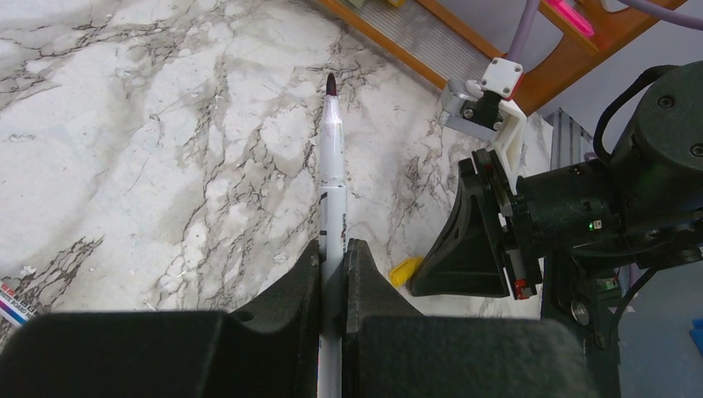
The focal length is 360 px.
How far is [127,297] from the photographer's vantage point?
216 mm

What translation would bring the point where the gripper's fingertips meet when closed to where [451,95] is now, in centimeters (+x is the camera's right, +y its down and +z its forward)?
(6.8, -8.6, 7.7)

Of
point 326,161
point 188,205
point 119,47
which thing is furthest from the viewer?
point 119,47

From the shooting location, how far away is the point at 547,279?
42.5cm

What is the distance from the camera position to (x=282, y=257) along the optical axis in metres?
0.276

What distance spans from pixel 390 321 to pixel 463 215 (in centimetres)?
23.3

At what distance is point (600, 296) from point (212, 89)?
1.671ft

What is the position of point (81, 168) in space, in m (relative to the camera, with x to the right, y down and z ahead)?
(-0.180, -0.023, 0.234)

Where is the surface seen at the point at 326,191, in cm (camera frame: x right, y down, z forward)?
(-0.9, -0.4, 11.9)

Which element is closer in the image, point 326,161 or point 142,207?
point 326,161

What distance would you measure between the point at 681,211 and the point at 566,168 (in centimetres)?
6.7

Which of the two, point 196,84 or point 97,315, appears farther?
point 196,84

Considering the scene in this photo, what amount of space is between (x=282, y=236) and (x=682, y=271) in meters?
0.721

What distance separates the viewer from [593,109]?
2.101ft

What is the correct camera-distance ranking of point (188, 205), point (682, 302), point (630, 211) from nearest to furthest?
point (630, 211), point (188, 205), point (682, 302)

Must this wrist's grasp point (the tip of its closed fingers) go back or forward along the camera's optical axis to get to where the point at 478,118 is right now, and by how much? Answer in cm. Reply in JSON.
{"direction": "forward", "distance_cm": 6.5}

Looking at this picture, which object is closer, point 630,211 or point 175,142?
point 630,211

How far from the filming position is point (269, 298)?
85 mm

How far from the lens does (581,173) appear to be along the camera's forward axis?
0.790 ft

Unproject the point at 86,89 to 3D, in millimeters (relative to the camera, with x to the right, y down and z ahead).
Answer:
(-195, -83, 259)

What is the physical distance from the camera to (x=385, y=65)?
1.504 ft

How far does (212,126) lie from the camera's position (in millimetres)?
296

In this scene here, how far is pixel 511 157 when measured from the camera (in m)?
0.224

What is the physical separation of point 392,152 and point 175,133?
0.700 ft

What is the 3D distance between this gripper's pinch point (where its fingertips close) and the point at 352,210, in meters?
0.181

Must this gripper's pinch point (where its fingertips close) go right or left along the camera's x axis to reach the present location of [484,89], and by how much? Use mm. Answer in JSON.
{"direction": "right", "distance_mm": 84}

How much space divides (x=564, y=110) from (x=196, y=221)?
66.9 cm
